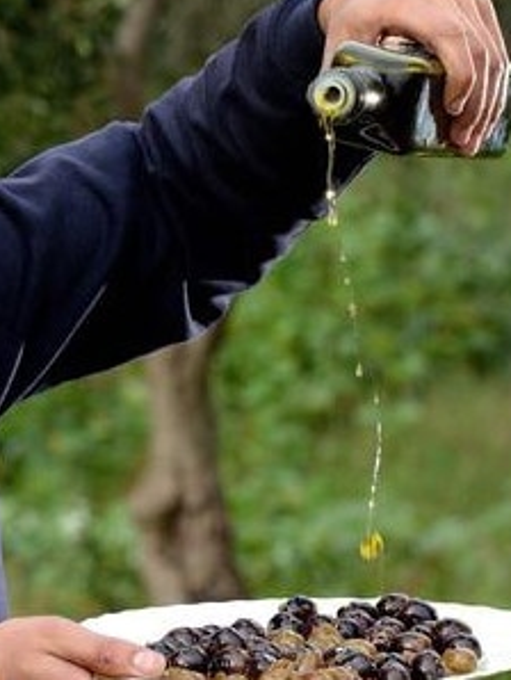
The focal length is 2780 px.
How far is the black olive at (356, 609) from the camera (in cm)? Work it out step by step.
Endpoints: (338, 608), (378, 616)
Physical size ≈ 5.3 cm
Size in the image = sqrt((378 - 338)^2 + (616 - 608)^2) = 41 px
Depth = focal length * physical size / size in the image = 2780 * 5.3 / 41 = 359.4 cm
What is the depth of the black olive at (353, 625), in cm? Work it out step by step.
Endpoints: (334, 621), (373, 622)
Physical size ≈ 4.9 cm
Size in the image = sqrt((373 - 334)^2 + (622 - 621)^2) = 39 px
Depth = focal length * physical size / size in the image = 2780 * 4.9 / 39 = 349.3 cm
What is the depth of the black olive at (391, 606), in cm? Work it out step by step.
Endpoints: (375, 603), (410, 603)
Physical size ≈ 4.5 cm
Size in the image = 410 - 375 = 35 px
Depth = focal length * physical size / size in the image = 2780 * 4.5 / 35 = 357.4 cm
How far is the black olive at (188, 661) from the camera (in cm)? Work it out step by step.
Endpoints: (169, 657), (208, 665)
Physical size ≈ 4.6 cm
Size in the image = sqrt((208 - 169)^2 + (665 - 657)^2) = 40 px
Depth = focal length * physical size / size in the image = 2780 * 4.6 / 40 = 319.7 cm
